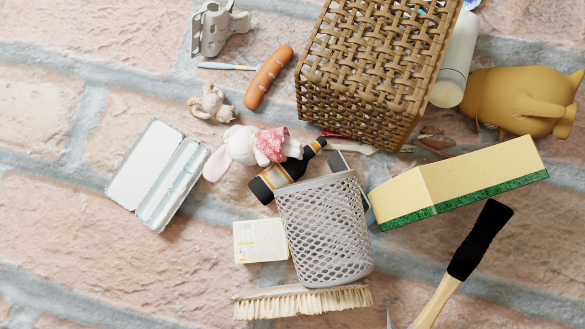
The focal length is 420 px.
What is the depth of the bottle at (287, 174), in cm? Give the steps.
Edges: (255, 196), (325, 138)
Real span parallel to the image plane ≈ 18.5 cm
Span in the image = √((325 − 255)² + (196 − 138)²) = 91 px
Distance from the camera = focal length × real span / span in the image = 420 × 18.5 / 91 = 85.4 cm
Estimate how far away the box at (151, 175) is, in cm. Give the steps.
Edges: (197, 140), (142, 223)
Real span parallel to the image plane ≈ 20.9 cm
Span in the image = √((197 − 142)² + (223 − 140)²) = 100 px
Distance from the camera = focal length × real span / span in the image = 420 × 20.9 / 100 = 87.8 cm
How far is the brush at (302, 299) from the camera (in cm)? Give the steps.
Edges: (234, 306), (370, 292)
Real span parallel to the image plane ≈ 26.0 cm
Span in the image = √((370 − 234)² + (306 − 292)²) = 137 px
Distance from the camera = focal length × real span / span in the image = 420 × 26.0 / 137 = 79.7 cm
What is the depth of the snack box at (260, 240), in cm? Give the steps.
Edges: (233, 240), (287, 240)
Real span parallel to the image plane ≈ 10.7 cm
Span in the image = 287 − 233 = 54 px
Distance from the camera = focal length × real span / span in the image = 420 × 10.7 / 54 = 83.2 cm
